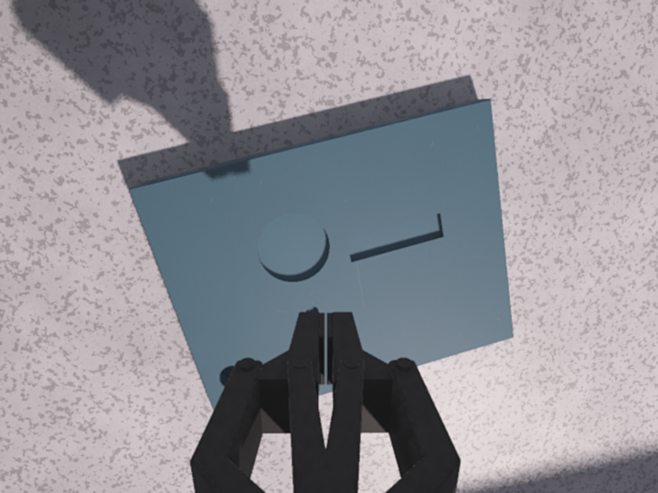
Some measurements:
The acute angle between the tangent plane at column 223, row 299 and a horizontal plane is 0 degrees.
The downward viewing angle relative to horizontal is 70 degrees.
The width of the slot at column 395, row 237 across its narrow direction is 0.5 inches.
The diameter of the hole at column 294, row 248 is 1.4 inches.
